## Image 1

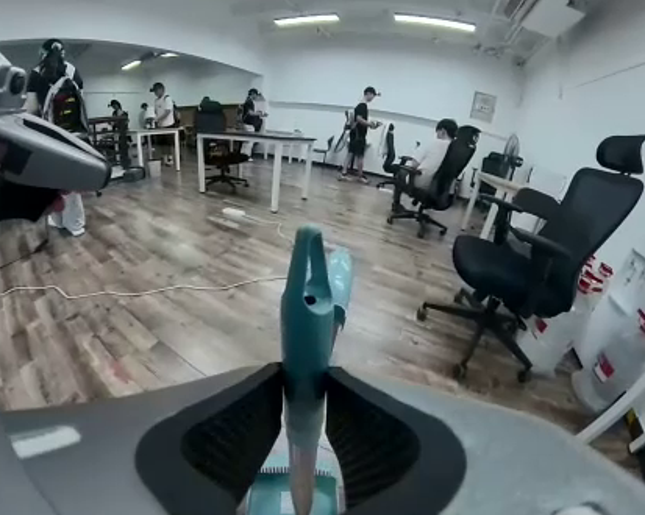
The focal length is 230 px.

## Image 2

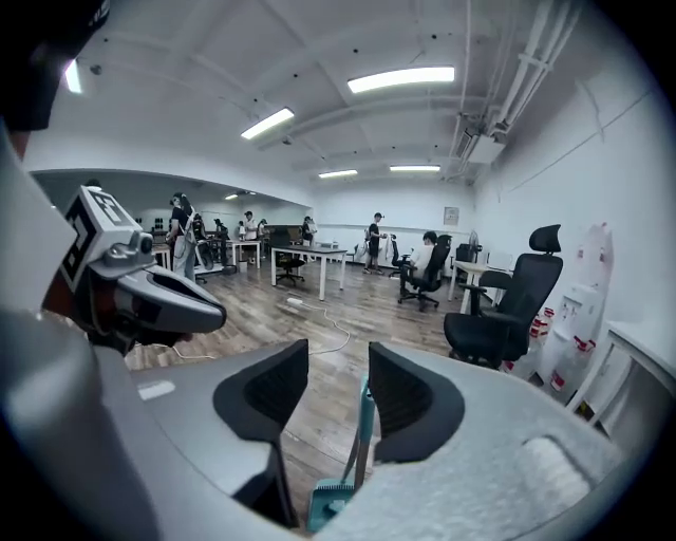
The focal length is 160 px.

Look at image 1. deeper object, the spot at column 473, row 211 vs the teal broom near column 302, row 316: the spot at column 473, row 211
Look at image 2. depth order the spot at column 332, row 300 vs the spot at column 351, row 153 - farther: the spot at column 351, row 153
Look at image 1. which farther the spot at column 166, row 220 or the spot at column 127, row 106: the spot at column 127, row 106
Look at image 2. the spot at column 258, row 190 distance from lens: 13.2 ft
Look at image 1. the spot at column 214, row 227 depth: 6.2 ft
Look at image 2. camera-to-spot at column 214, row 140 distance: 8.4 ft
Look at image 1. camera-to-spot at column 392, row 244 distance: 6.8 ft
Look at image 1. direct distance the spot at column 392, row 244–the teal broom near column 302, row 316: 6.8 ft
